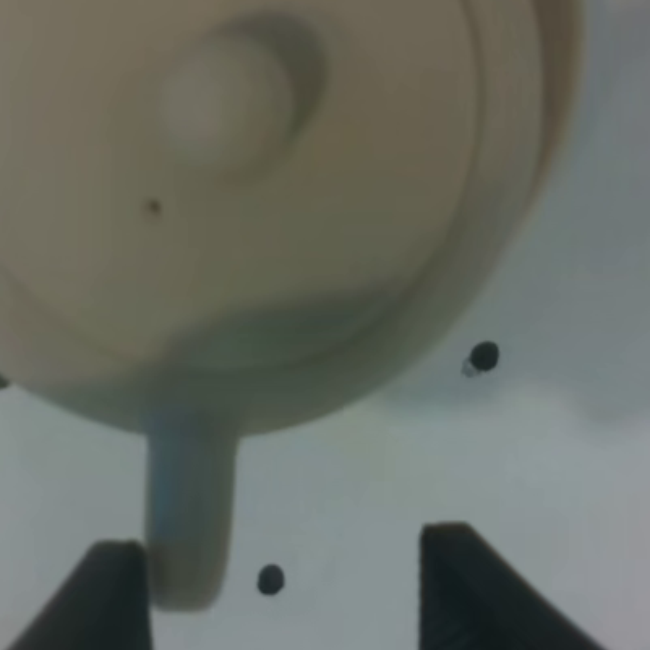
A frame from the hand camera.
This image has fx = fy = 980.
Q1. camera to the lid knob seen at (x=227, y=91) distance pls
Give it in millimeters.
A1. 161

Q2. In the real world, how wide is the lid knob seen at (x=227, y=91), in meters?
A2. 0.022

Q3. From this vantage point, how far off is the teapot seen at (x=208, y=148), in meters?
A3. 0.164

